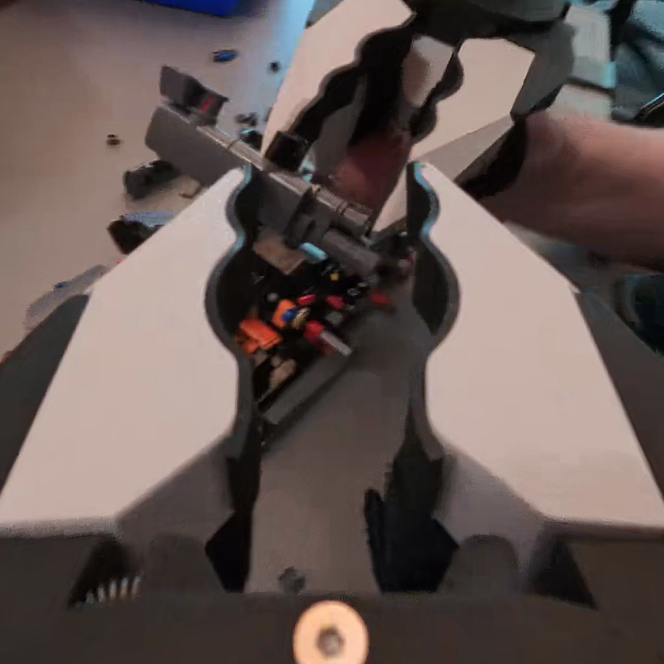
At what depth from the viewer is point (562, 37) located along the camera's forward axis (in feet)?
0.681

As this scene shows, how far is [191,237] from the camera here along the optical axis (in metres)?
0.104

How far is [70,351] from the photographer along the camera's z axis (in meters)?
0.084

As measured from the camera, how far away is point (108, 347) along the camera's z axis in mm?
85

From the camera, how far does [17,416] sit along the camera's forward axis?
0.250 feet

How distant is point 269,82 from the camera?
501 millimetres

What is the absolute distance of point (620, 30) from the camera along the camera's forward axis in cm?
174.0

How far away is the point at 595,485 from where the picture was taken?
0.069 m

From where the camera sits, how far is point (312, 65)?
0.566 ft

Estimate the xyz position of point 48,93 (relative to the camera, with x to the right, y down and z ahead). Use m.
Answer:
(-0.228, -0.196, 0.449)
